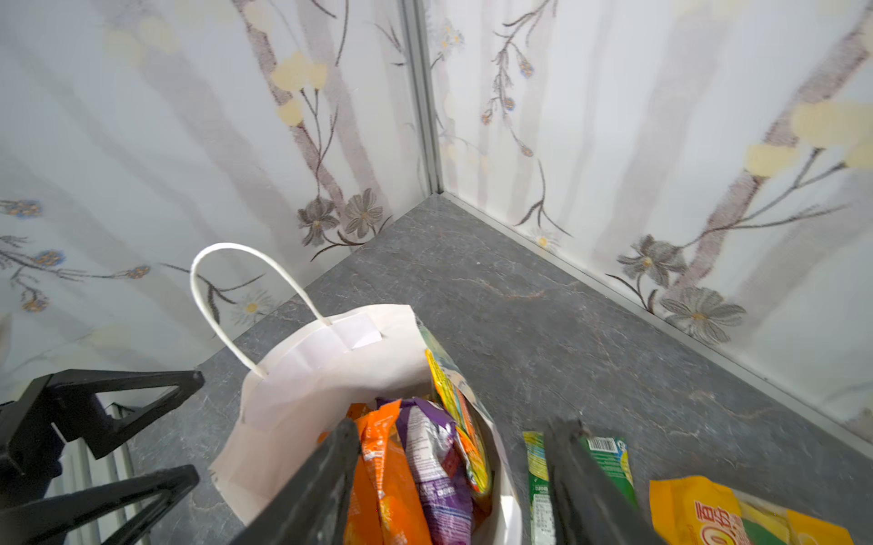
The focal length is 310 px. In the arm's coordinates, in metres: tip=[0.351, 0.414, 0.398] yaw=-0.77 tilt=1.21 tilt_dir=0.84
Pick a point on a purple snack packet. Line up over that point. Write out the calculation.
Purple snack packet: at (425, 424)
Spot straight below the gripper: (471, 514)
Offset right in the picture ≈ -0.038 m
Offset up in the picture ≈ 0.059 m
Picture right, in the arm's axes = (cos(yaw), sin(yaw)) = (cos(-0.77), sin(-0.77)) = (0.718, -0.696)
Picture up, in the arm's axes = (-sin(yaw), cos(yaw)) = (0.696, 0.718)
Move = offset right * picture right + offset up * picture up = -0.038 * (0.718, -0.696) + 0.059 * (0.696, 0.718) = (0.014, 0.069) m
New position = tip + move = (0.351, 0.414) + (0.014, 0.069) = (0.365, 0.483) m
Distance to move = sqrt(0.014^2 + 0.069^2) = 0.070 m
Lined up before the move (within 0.02 m)? 0.070 >= 0.02, so no
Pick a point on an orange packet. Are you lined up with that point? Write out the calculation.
Orange packet: at (404, 525)
Spot straight below the gripper: (471, 514)
Offset right in the picture ≈ -0.050 m
Offset up in the picture ≈ -0.008 m
Picture right, in the arm's axes = (cos(yaw), sin(yaw)) = (cos(-0.77), sin(-0.77)) = (0.718, -0.696)
Picture up, in the arm's axes = (-sin(yaw), cos(yaw)) = (0.696, 0.718)
Move = offset right * picture right + offset up * picture up = -0.050 * (0.718, -0.696) + (-0.008) * (0.696, 0.718) = (-0.041, 0.029) m
New position = tip + move = (0.351, 0.414) + (-0.041, 0.029) = (0.310, 0.443) m
Distance to move = sqrt((-0.041)^2 + 0.029^2) = 0.050 m
Lined up (within 0.02 m)? 0.050 >= 0.02, so no
